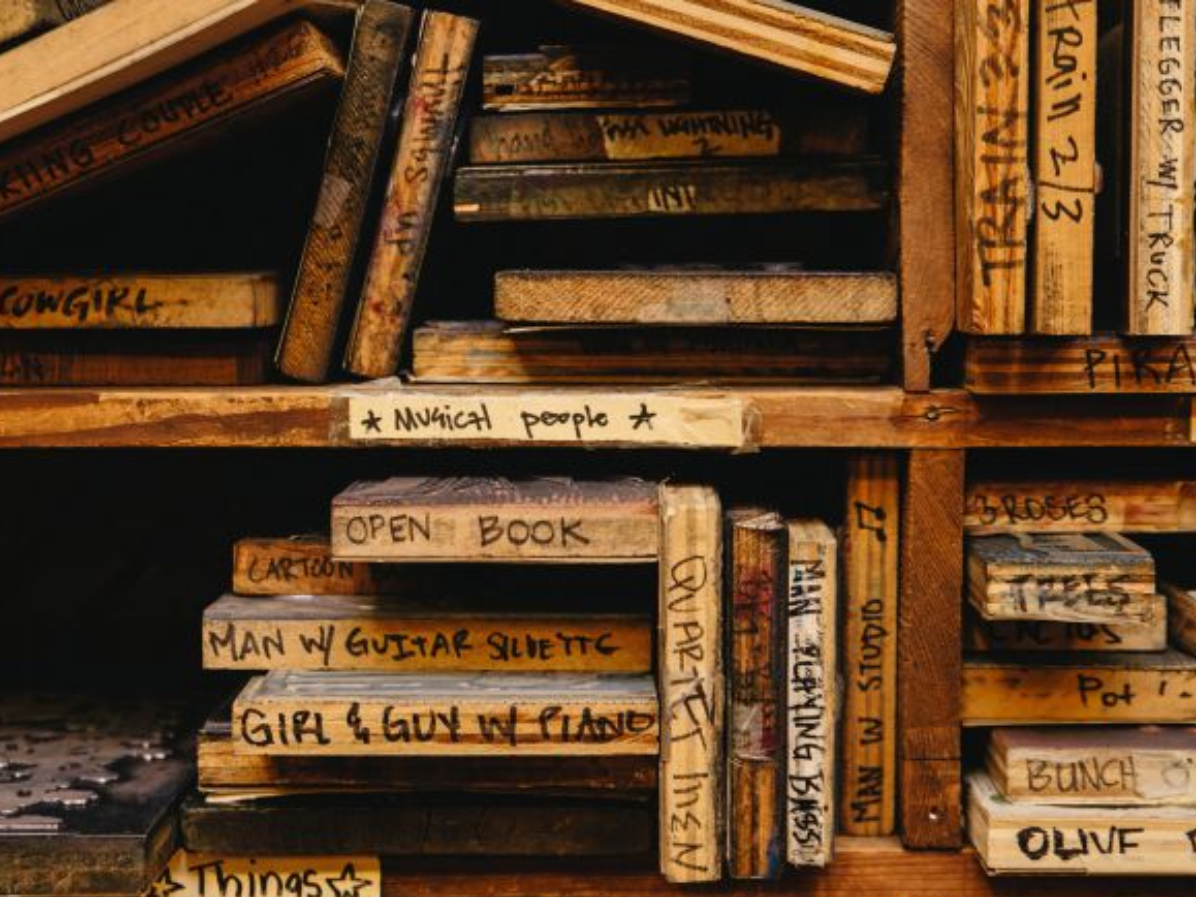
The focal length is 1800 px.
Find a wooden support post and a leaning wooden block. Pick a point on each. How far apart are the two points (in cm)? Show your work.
Wooden support post: pixel (932, 652), depth ≈ 66.7 cm
Leaning wooden block: pixel (89, 145), depth ≈ 66.3 cm
Gap across the image ≈ 36.3 cm
Depth gap = 66.7 − 66.3 = 0.4 cm
Straight-line distance = √(gap across the image² + depth gap²) = √(36.3² + 0.4²) = 36.3 cm
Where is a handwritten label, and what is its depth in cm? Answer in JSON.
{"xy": [548, 418], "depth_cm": 65.1}
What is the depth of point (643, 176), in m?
0.67
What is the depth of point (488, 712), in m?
0.63
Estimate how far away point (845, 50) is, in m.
0.63
